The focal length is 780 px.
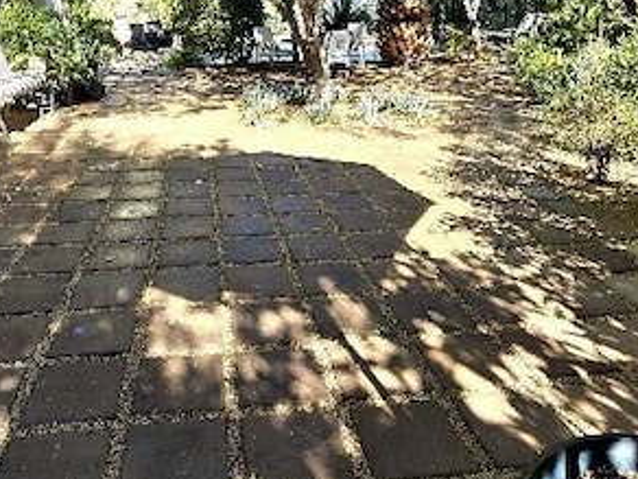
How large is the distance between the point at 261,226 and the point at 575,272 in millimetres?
1566

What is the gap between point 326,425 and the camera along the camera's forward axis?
2.21 m

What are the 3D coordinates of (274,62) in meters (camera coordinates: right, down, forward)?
(-0.75, -2.95, 12.73)

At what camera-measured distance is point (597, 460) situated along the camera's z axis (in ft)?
4.80

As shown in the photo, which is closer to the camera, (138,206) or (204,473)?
(204,473)

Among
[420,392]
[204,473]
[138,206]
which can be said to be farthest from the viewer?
[138,206]

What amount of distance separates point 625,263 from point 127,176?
320 centimetres

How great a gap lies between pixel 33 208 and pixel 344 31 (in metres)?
8.14

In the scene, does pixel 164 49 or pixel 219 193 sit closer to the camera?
pixel 219 193

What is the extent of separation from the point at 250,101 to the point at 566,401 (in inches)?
257

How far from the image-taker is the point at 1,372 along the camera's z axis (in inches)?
97.1

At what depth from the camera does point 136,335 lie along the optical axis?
2.75 meters

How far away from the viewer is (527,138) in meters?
6.71

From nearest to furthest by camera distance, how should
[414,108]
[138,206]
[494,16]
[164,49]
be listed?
[138,206]
[414,108]
[164,49]
[494,16]

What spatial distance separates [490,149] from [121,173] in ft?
9.48

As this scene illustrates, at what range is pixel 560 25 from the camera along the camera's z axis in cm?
806

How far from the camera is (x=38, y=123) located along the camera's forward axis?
23.6 feet

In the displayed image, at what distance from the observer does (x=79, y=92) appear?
8.66m

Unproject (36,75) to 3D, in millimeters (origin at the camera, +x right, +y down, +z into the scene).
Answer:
(-2842, -1642, 7491)

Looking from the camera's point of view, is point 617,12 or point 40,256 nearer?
point 40,256

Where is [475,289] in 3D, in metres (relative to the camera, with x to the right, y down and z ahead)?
(0.63, 0.20, 3.23)

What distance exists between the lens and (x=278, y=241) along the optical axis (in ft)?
12.7

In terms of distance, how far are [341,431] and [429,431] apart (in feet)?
0.78
